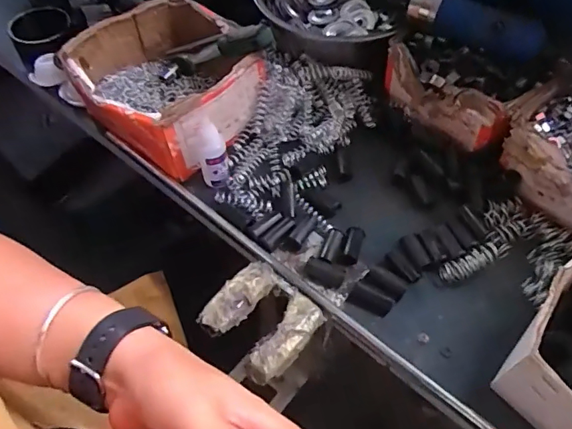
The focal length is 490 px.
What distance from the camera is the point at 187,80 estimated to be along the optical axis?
0.528m

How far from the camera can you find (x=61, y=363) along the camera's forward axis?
1.010ft

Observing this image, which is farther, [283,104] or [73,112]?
[73,112]

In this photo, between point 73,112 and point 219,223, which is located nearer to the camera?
point 219,223

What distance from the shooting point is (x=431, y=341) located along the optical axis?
0.378 m

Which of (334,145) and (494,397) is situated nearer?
(494,397)

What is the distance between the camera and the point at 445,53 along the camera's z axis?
46.7cm

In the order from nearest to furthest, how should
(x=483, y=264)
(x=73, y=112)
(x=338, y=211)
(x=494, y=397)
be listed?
(x=494, y=397)
(x=483, y=264)
(x=338, y=211)
(x=73, y=112)

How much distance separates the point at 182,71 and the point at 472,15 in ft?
0.974

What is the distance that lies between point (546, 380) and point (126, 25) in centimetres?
47.7

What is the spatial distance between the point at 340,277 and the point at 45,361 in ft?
0.706

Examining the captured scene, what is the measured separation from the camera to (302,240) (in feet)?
1.364

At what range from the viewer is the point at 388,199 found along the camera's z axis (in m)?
0.445

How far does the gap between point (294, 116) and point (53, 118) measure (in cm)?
72.6

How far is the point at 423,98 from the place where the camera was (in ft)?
1.474

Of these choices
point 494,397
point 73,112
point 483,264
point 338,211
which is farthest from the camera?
point 73,112

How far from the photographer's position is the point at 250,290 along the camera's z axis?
373mm

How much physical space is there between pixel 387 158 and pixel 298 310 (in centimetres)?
18.6

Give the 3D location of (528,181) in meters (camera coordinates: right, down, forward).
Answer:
(0.211, -0.029, 0.414)

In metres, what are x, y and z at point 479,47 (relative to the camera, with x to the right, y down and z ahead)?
(0.191, -0.164, 0.474)

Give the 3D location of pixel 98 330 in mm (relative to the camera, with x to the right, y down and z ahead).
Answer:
(-110, 68, 296)

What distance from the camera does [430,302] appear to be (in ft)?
1.293

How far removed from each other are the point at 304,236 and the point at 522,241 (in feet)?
0.615
